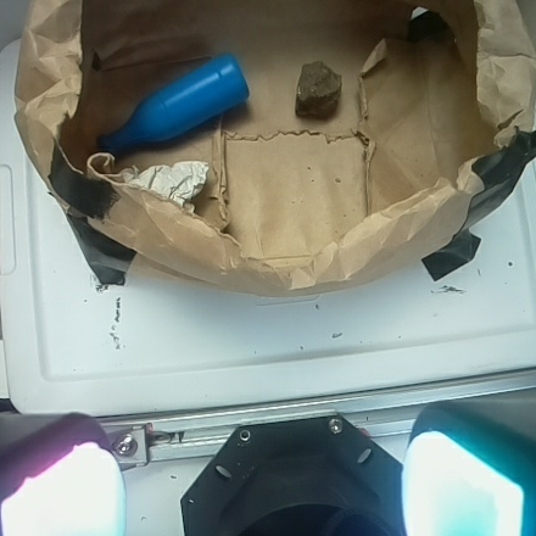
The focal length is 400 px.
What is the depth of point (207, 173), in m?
0.267
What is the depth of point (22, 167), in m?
0.293
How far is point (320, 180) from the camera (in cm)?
28.9
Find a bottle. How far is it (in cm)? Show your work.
Location: (169, 106)
Edges: (104, 148), (241, 73)
Apparent span = √((241 − 104)² + (148 − 73)²) = 156 px
Physical span ≈ 11.0 cm
Distance = focal length × physical span ÷ apparent span = 400 × 11.0 ÷ 156 = 28.2 cm
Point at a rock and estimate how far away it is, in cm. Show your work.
Location: (318, 89)
Edges: (315, 118), (322, 62)
Apparent span = √((322 − 315)² + (118 − 62)²) = 56 px
Physical span ≈ 3.7 cm
Distance = focal length × physical span ÷ apparent span = 400 × 3.7 ÷ 56 = 26.4 cm
